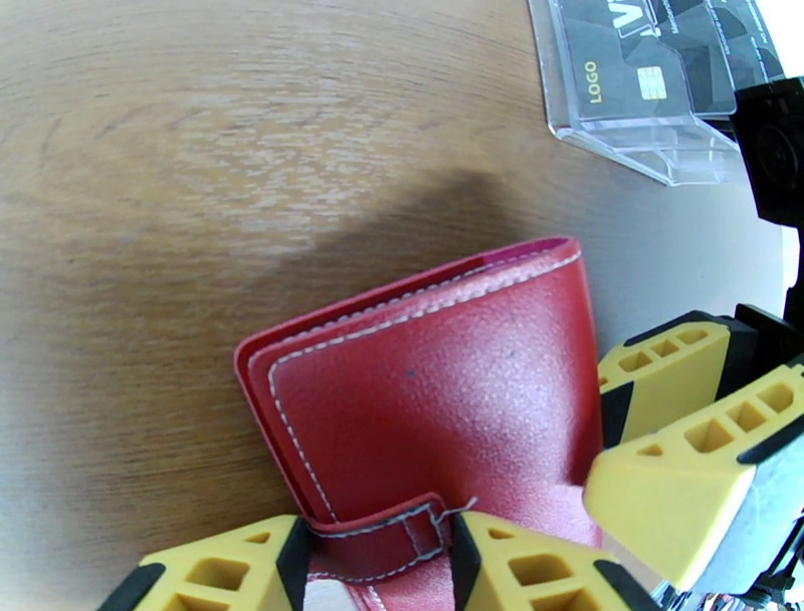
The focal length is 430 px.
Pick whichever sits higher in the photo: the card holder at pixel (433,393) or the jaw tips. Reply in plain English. In the photo, the card holder at pixel (433,393) appears higher than the jaw tips.
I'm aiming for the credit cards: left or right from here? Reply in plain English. right
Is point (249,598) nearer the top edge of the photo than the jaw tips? No.
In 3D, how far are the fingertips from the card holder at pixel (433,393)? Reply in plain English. 3.7 cm, roughly.
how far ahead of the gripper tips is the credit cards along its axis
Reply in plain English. About 6.3 cm.
